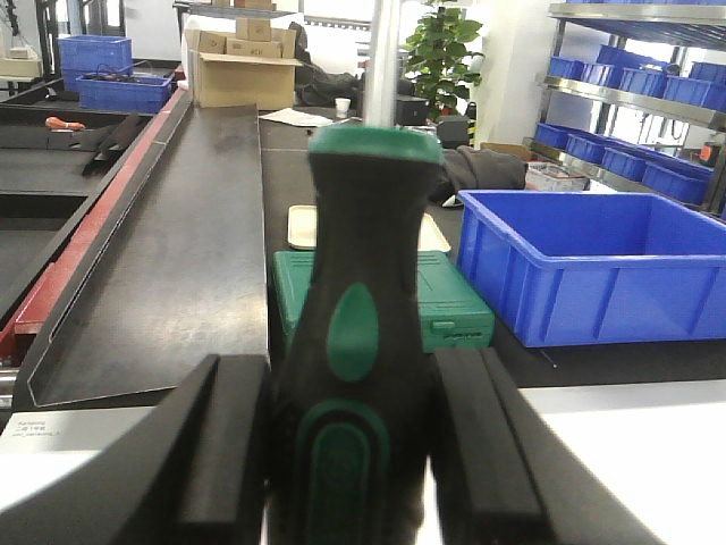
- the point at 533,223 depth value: 1.21 m
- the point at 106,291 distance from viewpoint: 0.98 m
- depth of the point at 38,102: 2.89 m
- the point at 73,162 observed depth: 2.01 m
